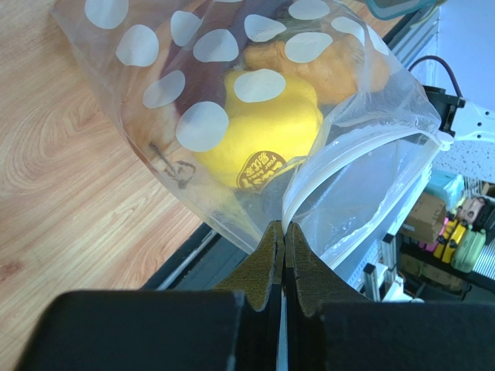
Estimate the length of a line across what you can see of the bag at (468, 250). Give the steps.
Real span ~ 50.9 cm
Endpoints: (459, 270), (478, 231)
Apparent span = sqrt((478 - 459)**2 + (270 - 231)**2) = 43 px
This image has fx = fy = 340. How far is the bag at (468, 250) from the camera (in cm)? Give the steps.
Distance from the camera = focal length * real span / apparent span = 340 * 50.9 / 43 = 402.5 cm
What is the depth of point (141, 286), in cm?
35.6
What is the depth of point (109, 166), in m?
0.29
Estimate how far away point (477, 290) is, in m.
3.85
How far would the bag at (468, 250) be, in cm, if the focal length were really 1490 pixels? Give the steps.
Distance from the camera = focal length * real span / apparent span = 1490 * 50.9 / 43 = 1763.7 cm
